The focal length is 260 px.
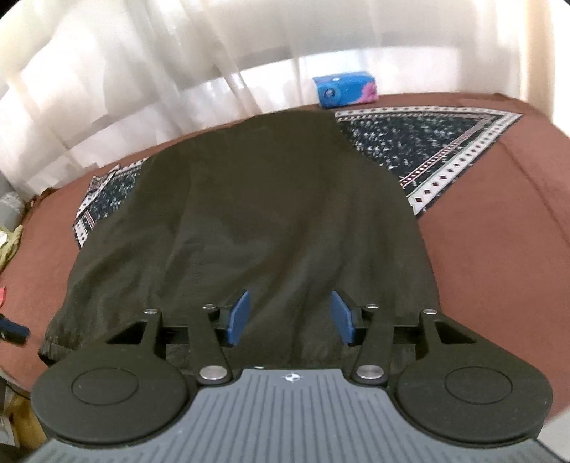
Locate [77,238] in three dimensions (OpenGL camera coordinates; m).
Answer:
(-0.422, 0.008, -0.416)

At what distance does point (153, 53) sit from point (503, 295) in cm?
74.7

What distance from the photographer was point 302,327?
0.606 feet

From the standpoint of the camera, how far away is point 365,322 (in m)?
0.089

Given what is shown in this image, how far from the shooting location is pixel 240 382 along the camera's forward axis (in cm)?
5.5

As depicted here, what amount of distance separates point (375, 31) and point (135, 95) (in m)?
0.601

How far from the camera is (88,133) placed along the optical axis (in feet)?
1.910

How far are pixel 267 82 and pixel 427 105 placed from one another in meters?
0.361

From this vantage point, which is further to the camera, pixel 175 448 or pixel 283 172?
pixel 283 172

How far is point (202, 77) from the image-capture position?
51.2 centimetres

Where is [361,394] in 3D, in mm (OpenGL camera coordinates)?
(16, -33, -50)

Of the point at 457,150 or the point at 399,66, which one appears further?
the point at 399,66

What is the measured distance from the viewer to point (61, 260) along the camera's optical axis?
1.264 ft

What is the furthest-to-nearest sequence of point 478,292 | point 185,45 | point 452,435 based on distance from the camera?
point 185,45
point 478,292
point 452,435

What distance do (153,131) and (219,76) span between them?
0.779 ft

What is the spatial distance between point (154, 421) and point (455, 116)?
0.566 meters

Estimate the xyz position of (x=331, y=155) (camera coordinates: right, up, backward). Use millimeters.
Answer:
(60, 118, -350)

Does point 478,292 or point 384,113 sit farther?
point 384,113

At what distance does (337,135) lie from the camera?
0.379 m

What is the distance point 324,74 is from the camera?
1.756ft

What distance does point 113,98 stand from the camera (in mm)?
513

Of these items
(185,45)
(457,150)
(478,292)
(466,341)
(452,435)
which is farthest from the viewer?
(185,45)

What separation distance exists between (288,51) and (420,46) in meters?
0.325
